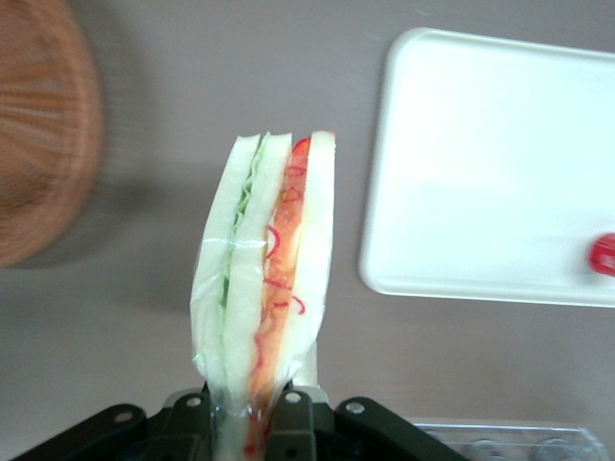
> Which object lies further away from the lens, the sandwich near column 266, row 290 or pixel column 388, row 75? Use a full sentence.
Out of the sandwich near column 266, row 290 and pixel column 388, row 75, the one further from the camera is pixel column 388, row 75.
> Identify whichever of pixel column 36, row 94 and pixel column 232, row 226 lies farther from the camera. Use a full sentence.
For pixel column 36, row 94 versus pixel column 232, row 226, the deeper object is pixel column 36, row 94.
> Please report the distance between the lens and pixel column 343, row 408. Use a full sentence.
Pixel column 343, row 408 is at a depth of 4.4 inches.
